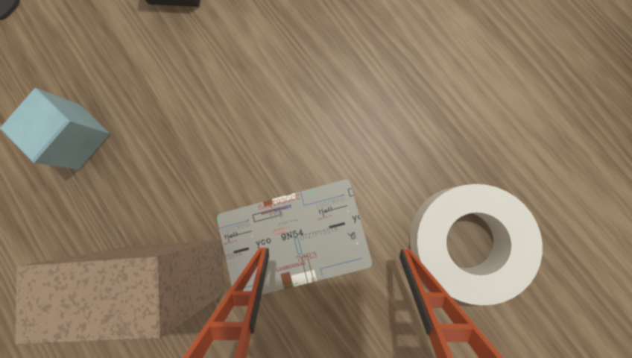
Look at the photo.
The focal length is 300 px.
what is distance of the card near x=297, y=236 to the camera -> 18.2 cm.
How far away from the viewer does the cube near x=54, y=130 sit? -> 17.1 cm.
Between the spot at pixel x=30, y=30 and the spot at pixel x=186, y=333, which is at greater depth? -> The spot at pixel x=30, y=30.
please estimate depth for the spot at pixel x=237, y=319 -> 18.2 cm.
